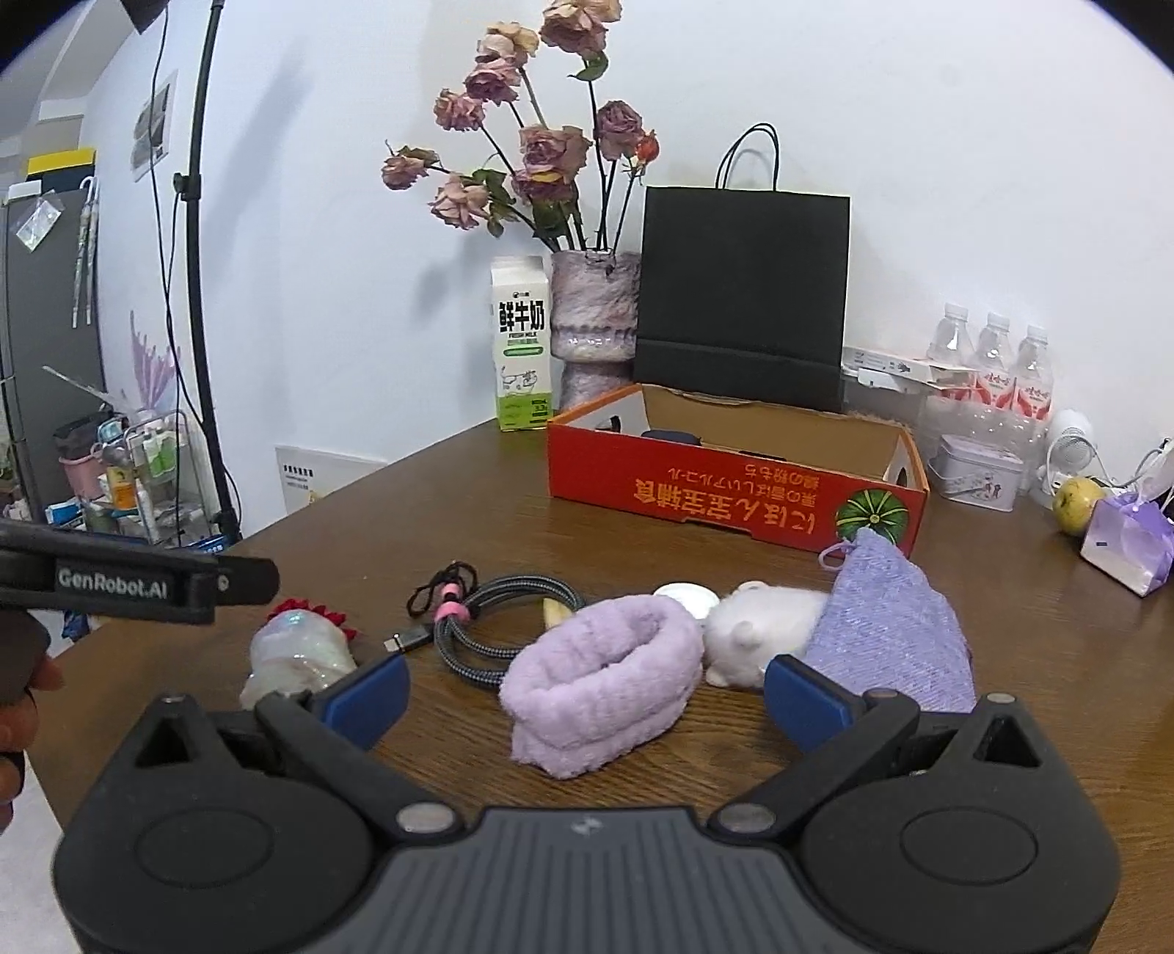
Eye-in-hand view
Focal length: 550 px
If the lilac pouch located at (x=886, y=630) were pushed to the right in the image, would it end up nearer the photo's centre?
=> No.
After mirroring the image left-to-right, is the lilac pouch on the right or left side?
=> Left.
